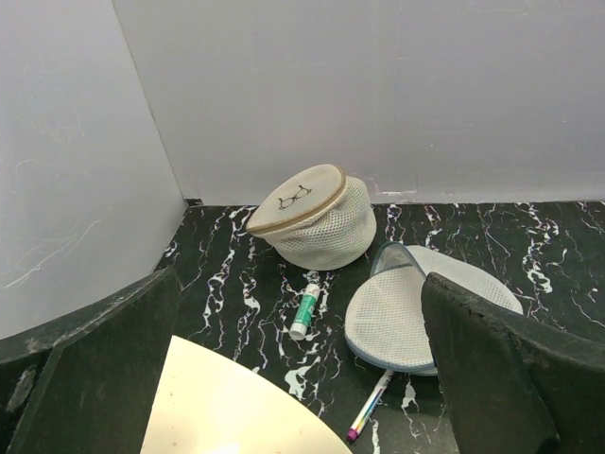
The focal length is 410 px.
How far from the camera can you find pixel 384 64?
0.607 m

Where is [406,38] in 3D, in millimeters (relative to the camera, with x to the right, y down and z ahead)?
(148, -268, 581)

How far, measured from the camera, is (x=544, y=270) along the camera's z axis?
0.548 meters

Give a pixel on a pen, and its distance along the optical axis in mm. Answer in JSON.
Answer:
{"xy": [368, 406], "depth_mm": 419}

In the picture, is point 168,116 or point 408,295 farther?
point 168,116

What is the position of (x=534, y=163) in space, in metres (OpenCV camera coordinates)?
(0.377, -0.104, 0.659)

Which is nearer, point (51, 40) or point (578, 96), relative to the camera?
point (51, 40)

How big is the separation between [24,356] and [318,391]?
1.364 feet

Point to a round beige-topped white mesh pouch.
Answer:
(313,218)

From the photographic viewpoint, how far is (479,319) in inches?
3.90

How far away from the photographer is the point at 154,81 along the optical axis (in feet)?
2.207

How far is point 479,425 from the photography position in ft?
0.324

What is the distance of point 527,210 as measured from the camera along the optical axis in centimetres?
65.3

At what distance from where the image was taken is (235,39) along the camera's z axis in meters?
0.615

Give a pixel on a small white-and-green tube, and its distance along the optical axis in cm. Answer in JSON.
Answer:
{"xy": [304, 310], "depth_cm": 52.1}

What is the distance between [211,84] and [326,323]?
0.420m

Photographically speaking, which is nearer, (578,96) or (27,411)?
(27,411)

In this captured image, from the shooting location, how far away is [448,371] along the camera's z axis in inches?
4.71

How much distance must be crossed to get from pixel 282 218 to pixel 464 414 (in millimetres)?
470

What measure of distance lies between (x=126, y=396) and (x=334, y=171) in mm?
527
